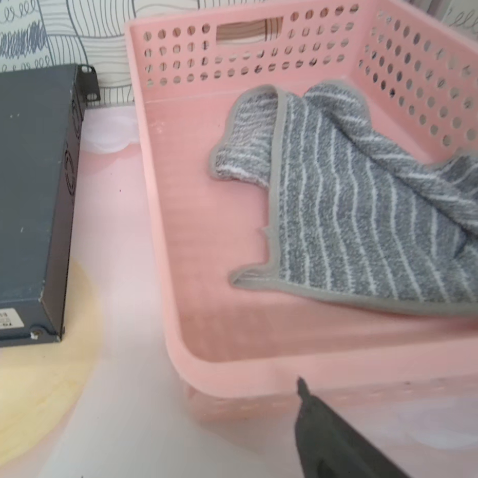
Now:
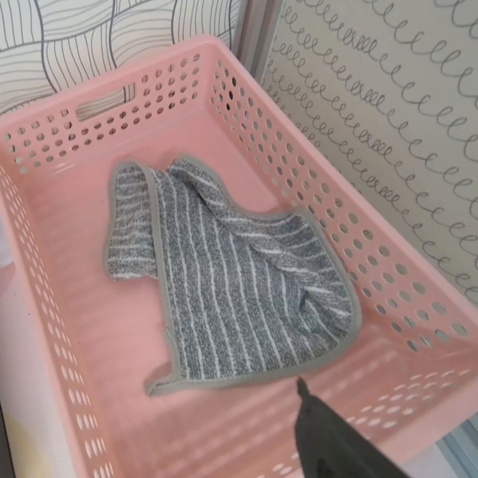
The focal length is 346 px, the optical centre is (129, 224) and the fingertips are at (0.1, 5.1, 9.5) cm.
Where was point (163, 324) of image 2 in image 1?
[264, 228]
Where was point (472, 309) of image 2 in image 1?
out of view
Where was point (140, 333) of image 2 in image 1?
[235, 232]
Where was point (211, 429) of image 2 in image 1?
[306, 341]
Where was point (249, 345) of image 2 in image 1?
[376, 270]
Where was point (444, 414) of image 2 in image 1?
out of view
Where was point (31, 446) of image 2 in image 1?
[89, 292]
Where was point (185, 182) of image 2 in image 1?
[320, 108]
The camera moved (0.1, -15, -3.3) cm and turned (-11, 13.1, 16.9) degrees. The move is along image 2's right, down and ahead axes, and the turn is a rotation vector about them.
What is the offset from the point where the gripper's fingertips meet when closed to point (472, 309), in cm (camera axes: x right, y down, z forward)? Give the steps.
Match in image 1: out of view, so can't triangulate
Estimated depth: about 21.2 cm
Right of the camera: about 21.1 cm
Down from the camera: about 4.9 cm
From the fingertips = (right, down, depth) - fingertips = (21.1, 4.9, 21.2) - (0.1, 5.1, 9.5) = (21.0, -0.2, 11.7) cm
Between the fingers? no
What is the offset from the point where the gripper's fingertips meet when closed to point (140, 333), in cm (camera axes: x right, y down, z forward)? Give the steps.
Match in image 1: (235, 232)
Lens distortion: small
Without the rotation = (235, 232) rotated by (11, -13.1, -16.9) degrees = (143, 147)
Shift in y = 147 - 333 = -186 px
Pixels from centre = 147 - 224 = -77 px
Depth = (focal length * move down - pixels from centre * move ahead) / shift = (346 * (-15) - (-77) * (-3.3)) / (-186) = (-5190 - 254.1) / (-186) = -5444.1 / (-186) = 29.3 cm
Right of the camera: about 1.0 cm
Down from the camera: about 8.6 cm
From the fingertips = (right, down, depth) - fingertips = (1.0, 8.6, 29.3) - (0.1, 5.1, 9.5) = (0.9, 3.5, 19.8) cm
Between the fingers? no
